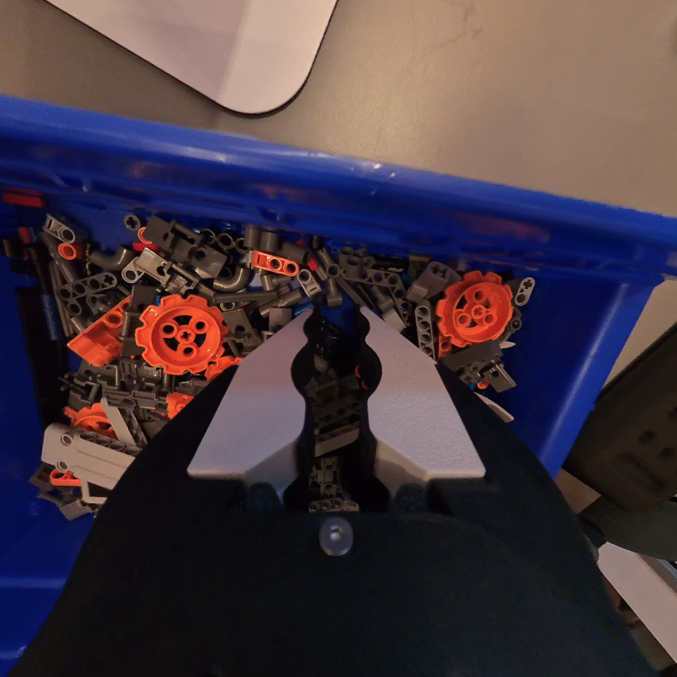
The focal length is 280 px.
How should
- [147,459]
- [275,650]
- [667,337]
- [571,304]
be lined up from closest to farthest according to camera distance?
[275,650], [147,459], [571,304], [667,337]

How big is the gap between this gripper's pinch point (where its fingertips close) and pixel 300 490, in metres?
0.119

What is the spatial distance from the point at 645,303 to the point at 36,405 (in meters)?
0.296

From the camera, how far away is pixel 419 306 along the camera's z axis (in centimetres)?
14.3

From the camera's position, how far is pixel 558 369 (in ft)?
0.451

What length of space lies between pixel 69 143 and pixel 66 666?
7.5cm

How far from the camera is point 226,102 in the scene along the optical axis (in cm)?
12.4

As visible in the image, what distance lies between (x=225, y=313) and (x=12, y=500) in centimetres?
15.5

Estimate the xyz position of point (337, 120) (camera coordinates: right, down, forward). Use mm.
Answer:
(0, -101, 132)

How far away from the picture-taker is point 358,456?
0.172 meters

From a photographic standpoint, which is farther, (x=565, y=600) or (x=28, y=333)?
(x=28, y=333)

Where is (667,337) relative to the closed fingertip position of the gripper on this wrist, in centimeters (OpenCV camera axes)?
(20.7, 1.5, 2.7)

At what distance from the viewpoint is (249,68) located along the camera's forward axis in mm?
121

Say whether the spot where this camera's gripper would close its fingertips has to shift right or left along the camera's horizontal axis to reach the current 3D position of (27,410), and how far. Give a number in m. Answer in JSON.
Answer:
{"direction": "left", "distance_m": 0.165}

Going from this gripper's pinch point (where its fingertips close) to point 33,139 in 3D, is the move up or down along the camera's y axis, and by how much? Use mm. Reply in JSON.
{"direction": "up", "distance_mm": 17}

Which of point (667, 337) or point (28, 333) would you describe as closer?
point (28, 333)

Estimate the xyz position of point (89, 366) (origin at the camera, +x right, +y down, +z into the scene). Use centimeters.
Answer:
(-13.8, 1.6, 15.7)

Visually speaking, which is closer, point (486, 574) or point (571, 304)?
point (486, 574)

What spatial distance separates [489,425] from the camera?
0.243 feet

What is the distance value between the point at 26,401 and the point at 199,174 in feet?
0.592

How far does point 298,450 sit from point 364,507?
134 millimetres

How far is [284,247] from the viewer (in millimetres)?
132

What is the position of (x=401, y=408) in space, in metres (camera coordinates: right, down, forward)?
(0.017, 0.019, 0.079)

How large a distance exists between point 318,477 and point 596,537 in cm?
21.0

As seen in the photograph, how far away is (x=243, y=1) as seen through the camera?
0.372 ft

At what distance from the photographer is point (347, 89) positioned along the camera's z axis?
128 millimetres

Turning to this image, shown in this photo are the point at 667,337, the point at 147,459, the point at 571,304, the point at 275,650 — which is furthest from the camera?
the point at 667,337
